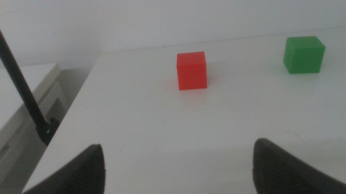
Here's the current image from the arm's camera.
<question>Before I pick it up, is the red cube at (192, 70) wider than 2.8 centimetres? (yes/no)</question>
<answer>Yes</answer>
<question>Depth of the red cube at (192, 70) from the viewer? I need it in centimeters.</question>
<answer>42.7 centimetres</answer>
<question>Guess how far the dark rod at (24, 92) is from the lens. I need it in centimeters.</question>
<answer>42.5 centimetres</answer>
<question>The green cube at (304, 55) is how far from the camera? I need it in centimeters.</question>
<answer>43.3 centimetres</answer>
